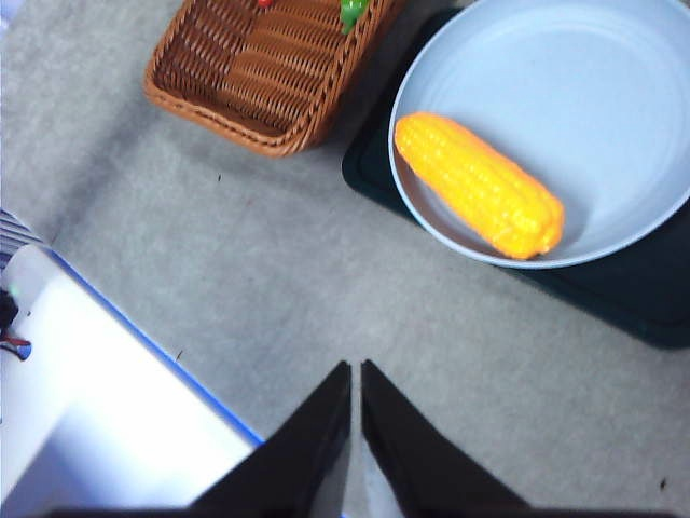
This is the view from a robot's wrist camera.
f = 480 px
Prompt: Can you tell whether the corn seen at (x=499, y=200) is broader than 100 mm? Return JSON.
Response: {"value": false}

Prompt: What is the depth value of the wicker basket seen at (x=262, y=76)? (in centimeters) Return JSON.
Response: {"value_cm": 44.5}

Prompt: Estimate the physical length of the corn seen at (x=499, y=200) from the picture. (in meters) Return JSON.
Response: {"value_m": 0.132}

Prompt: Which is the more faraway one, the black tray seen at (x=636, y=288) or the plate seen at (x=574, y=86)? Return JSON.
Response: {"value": "plate"}

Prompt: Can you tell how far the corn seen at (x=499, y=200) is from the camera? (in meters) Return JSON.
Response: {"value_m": 0.289}

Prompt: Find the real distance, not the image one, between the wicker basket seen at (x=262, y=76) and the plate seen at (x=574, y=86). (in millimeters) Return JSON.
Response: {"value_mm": 264}

